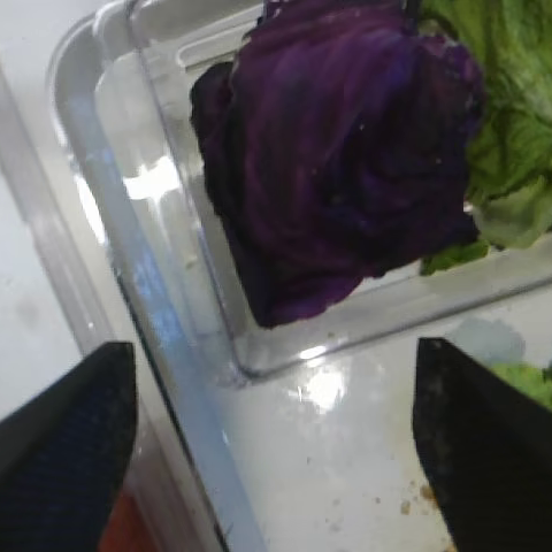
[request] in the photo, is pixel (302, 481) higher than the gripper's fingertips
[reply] No.
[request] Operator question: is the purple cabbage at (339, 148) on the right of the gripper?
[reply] yes
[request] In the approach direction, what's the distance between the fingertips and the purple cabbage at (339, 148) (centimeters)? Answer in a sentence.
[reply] The approach-axis offset between the TCP and the purple cabbage at (339, 148) is 8.5cm.
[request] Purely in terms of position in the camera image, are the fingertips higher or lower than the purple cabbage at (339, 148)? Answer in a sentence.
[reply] In the camera image, the fingertips appear lower than the purple cabbage at (339, 148).
